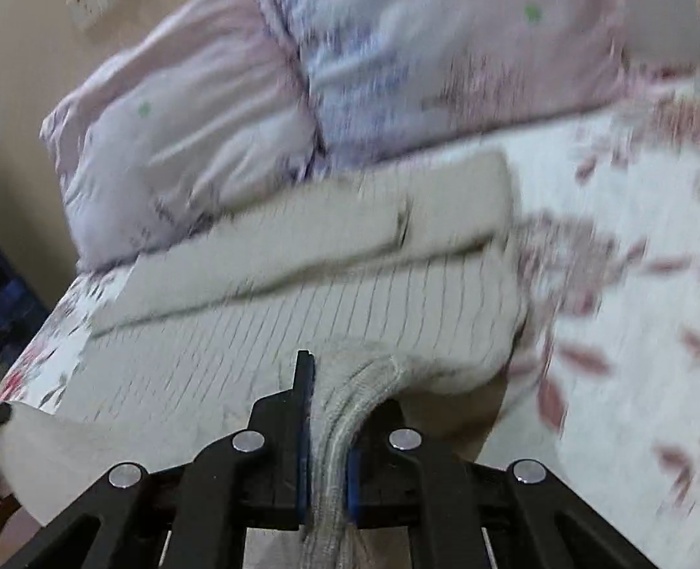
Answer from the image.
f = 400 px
For this image, determine the depth of point column 520, row 124. -> about 42.2 cm
Between point column 469, row 343 and point column 16, row 391, what's closest to the camera? -> point column 469, row 343
What distance separates point column 385, row 217 from point column 469, row 343? -> about 15.5 cm
Which is closer to the camera if you compare point column 433, row 342 and point column 102, row 33? -> point column 433, row 342
Need depth of point column 394, row 267 from the camera. -> about 31.3 cm
Estimate, in the real 3D scene, the distance from point column 433, row 342 to point column 102, row 33. -> about 73.9 cm
how far away is point column 385, row 217 from the camera in this shot -> about 34.8 cm
Please determine how far apart point column 520, row 124 and point column 394, row 267 are. -> about 26.9 cm
